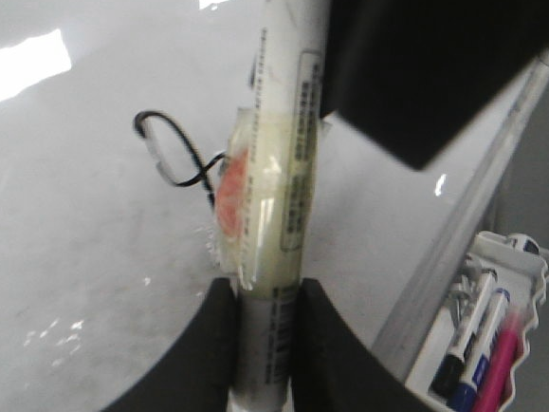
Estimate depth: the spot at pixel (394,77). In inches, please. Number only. 3.9
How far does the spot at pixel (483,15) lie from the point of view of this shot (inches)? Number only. 3.2
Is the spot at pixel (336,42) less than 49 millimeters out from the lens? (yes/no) No.
